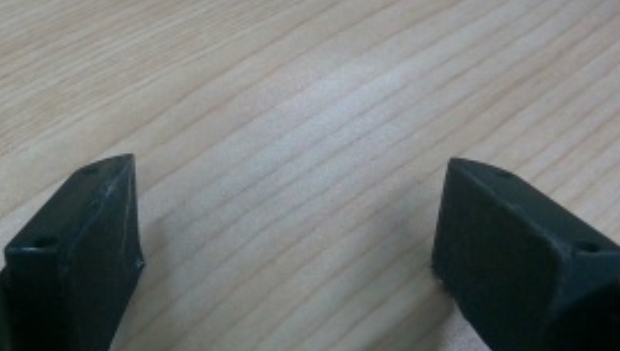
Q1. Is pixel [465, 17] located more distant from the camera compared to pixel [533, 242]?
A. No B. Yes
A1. B

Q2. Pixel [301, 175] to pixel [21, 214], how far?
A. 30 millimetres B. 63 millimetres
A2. B

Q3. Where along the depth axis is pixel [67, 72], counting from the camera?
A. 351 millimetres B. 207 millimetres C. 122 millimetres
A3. C

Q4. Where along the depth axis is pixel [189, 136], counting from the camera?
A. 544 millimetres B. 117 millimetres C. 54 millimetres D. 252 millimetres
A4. B

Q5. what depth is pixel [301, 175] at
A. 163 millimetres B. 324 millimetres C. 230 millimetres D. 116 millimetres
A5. D

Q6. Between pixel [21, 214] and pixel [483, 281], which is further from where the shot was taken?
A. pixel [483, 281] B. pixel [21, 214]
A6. B

